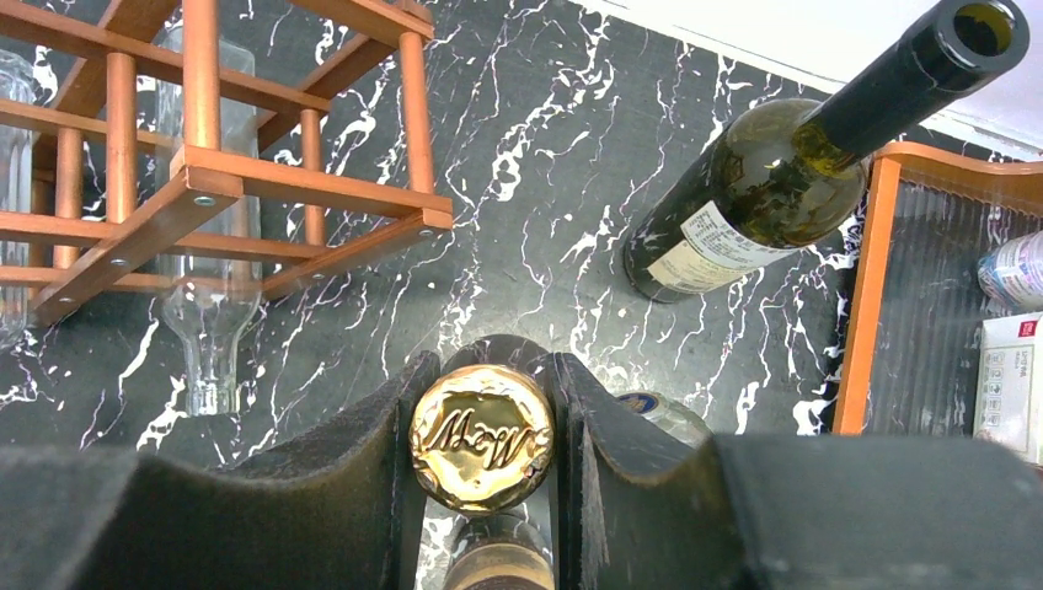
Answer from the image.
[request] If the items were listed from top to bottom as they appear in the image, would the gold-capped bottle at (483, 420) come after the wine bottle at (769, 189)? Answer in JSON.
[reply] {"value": "yes"}
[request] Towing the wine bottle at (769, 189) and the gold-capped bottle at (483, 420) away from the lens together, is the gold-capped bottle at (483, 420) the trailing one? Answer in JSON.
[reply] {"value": "yes"}
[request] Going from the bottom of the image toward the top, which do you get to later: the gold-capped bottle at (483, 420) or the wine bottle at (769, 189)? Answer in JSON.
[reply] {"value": "the wine bottle"}
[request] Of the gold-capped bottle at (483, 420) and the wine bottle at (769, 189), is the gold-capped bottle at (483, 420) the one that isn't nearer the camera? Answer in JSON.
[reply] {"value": "no"}
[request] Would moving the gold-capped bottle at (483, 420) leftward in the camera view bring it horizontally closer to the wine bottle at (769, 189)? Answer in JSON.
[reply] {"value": "no"}
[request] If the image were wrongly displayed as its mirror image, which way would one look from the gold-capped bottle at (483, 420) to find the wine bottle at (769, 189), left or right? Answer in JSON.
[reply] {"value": "left"}
